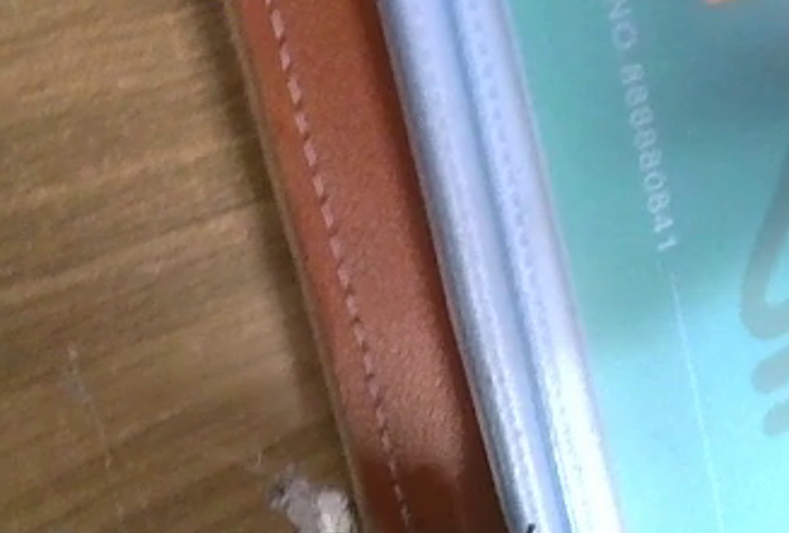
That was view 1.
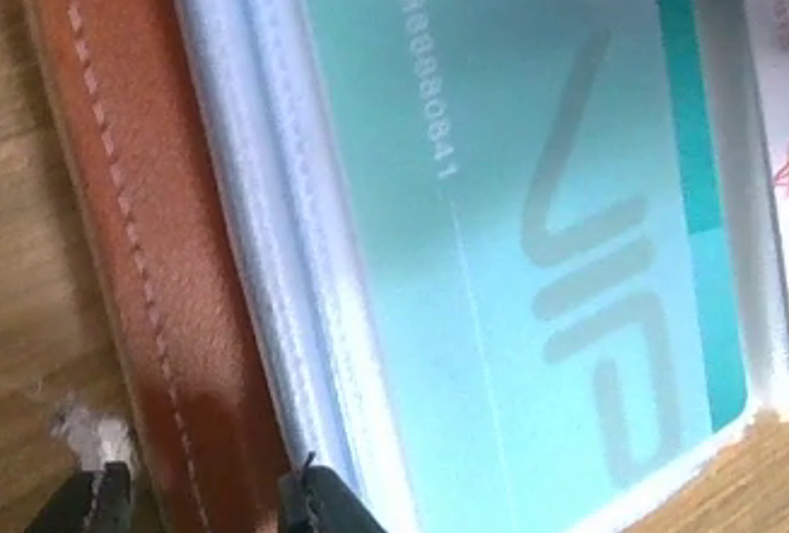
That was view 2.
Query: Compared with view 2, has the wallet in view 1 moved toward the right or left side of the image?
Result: Right
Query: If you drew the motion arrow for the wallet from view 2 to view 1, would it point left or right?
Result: Right
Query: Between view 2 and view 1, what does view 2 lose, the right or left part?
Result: Left
